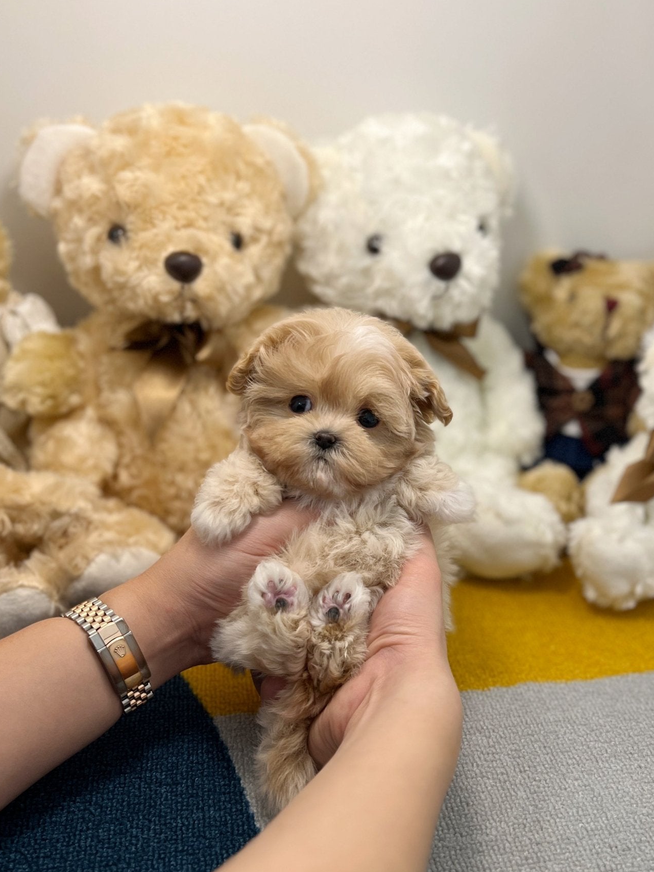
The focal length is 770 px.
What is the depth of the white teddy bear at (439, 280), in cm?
55.9
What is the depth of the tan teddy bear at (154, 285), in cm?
51.3
